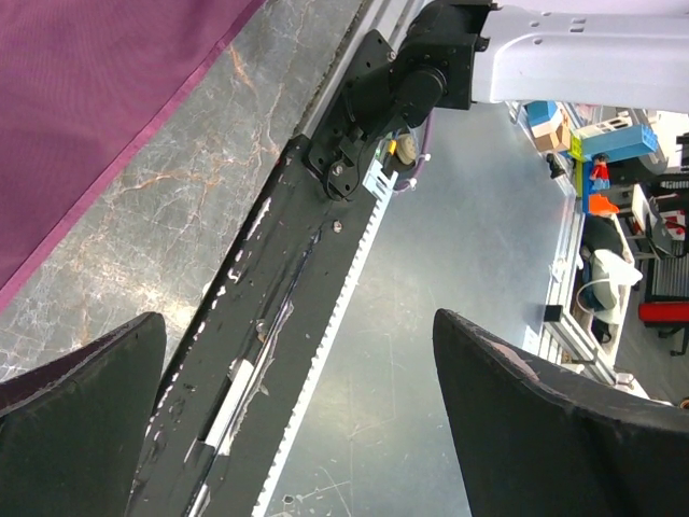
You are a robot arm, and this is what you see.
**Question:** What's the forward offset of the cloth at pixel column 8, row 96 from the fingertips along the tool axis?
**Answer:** 18.3 centimetres.

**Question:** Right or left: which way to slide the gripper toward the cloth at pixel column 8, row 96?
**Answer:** Left.

